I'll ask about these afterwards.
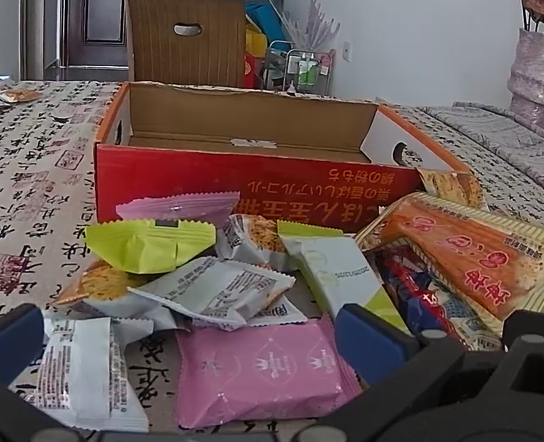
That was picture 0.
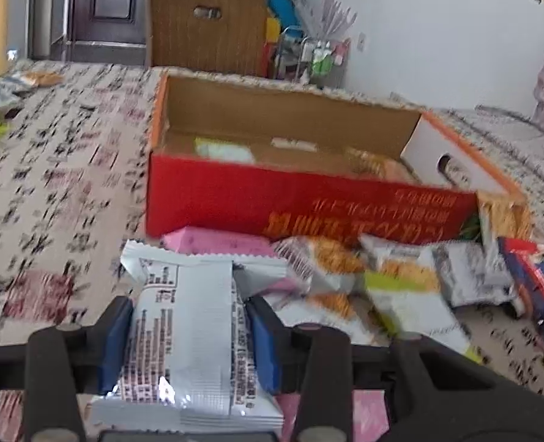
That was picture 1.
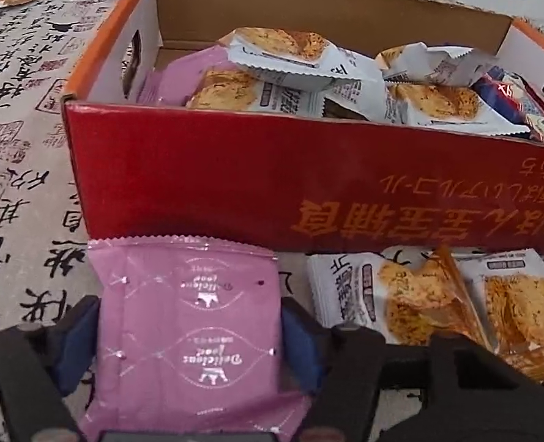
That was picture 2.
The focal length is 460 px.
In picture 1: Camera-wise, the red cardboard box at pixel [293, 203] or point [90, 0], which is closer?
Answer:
The red cardboard box at pixel [293, 203].
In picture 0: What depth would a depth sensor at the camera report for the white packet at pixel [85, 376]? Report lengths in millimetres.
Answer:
185 millimetres.
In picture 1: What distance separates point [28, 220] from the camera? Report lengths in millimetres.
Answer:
312 millimetres.
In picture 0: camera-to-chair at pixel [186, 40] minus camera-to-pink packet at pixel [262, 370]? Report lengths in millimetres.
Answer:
1086 millimetres.
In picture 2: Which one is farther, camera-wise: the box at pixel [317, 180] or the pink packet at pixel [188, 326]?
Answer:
The box.
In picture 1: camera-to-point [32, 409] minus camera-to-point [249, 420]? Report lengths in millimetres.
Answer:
-46 millimetres.
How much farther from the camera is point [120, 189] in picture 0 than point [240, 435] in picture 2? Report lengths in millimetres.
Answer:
273 millimetres.
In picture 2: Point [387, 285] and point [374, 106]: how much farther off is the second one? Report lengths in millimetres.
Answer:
74 millimetres.
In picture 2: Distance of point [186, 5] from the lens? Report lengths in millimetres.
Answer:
328 millimetres.
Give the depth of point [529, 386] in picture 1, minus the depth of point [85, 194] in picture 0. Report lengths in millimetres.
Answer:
-124 millimetres.
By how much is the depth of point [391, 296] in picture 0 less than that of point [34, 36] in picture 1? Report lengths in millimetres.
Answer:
2990 millimetres.
